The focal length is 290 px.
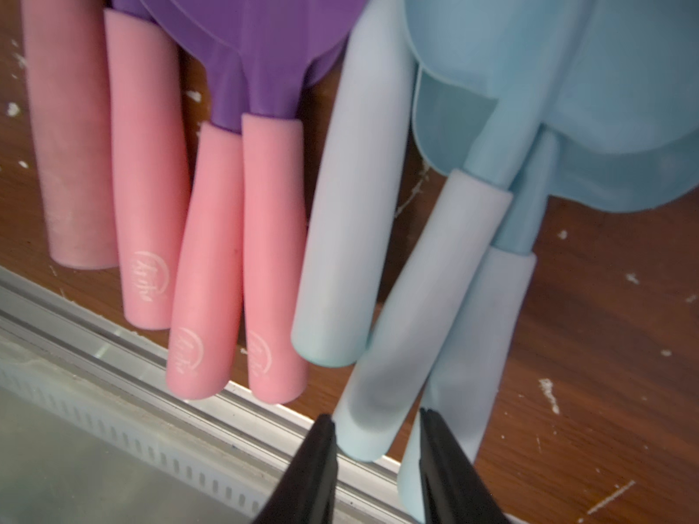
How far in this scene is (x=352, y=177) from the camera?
3.32 inches

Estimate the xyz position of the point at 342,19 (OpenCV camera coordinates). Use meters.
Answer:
(-0.002, -0.063, 0.082)

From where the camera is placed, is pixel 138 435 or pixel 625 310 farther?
pixel 138 435

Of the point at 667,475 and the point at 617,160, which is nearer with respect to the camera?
the point at 617,160

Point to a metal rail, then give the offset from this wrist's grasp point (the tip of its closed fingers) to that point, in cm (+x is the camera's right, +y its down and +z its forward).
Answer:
[70,318], offset (-18.4, -1.7, 10.1)

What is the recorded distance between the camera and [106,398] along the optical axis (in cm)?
21.1

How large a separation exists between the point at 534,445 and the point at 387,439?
0.239 ft

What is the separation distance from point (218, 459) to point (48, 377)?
0.142m

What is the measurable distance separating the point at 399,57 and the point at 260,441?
19.4 centimetres

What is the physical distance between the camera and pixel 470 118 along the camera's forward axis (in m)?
0.085

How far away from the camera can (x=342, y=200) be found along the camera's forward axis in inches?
3.38

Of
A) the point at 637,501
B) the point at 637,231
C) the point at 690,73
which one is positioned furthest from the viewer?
the point at 637,501

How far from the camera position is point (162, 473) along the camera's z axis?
0.214 meters

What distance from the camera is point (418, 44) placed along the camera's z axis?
0.251 ft

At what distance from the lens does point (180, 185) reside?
124mm

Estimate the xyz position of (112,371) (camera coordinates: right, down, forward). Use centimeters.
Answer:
(-15.8, 6.9, 20.1)

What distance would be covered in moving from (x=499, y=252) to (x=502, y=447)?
9.2 centimetres

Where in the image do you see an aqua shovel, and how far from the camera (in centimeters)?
(411, 318), 8.8 centimeters

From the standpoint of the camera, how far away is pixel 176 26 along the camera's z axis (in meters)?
0.099
